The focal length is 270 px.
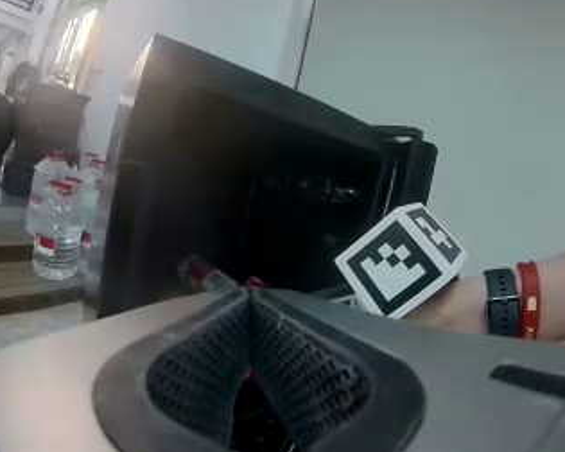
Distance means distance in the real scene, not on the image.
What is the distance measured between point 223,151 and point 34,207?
153.2 cm

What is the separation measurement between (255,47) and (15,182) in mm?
2082

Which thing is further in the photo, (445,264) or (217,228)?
(217,228)

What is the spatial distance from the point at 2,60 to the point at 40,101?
5029 mm

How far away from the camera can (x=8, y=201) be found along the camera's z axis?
1.386 meters

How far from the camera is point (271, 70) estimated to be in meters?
1.379

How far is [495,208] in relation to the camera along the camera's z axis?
127.3cm

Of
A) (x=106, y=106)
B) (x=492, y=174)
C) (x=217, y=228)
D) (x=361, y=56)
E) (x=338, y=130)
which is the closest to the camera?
(x=338, y=130)

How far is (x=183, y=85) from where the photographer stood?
20.6cm

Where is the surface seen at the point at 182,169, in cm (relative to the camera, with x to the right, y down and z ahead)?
(-20.9, -11.3, 53.1)

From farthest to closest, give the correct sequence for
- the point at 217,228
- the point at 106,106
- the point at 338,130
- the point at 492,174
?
the point at 106,106, the point at 492,174, the point at 217,228, the point at 338,130

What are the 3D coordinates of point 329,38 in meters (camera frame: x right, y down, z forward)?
(0.331, -1.167, 1.453)

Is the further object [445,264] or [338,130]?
[338,130]

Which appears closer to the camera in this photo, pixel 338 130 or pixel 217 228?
pixel 338 130

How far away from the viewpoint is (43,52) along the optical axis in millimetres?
3476

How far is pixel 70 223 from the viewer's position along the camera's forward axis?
126.5cm

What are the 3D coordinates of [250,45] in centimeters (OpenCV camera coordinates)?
(-18.1, -110.2, 141.6)

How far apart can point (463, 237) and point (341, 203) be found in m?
1.257

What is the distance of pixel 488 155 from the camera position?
48.97 inches

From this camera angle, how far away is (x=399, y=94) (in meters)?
1.367

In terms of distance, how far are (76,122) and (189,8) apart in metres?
1.358

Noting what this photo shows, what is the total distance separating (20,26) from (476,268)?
839.0 centimetres

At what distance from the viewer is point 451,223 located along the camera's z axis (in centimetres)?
138.0
